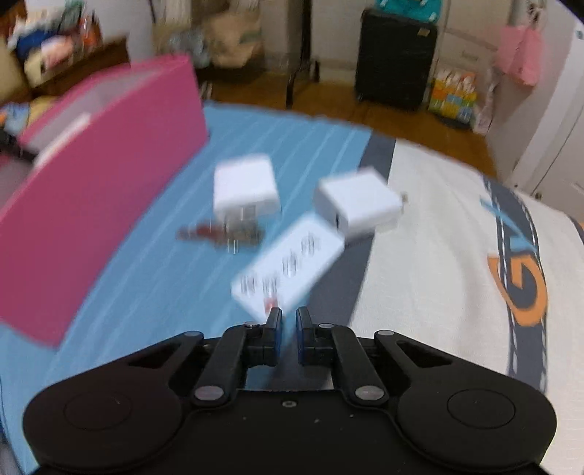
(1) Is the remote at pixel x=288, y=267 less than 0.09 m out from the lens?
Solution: no
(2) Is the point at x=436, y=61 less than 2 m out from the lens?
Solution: yes
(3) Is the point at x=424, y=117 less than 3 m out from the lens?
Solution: yes
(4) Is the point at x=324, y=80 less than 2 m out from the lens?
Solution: yes
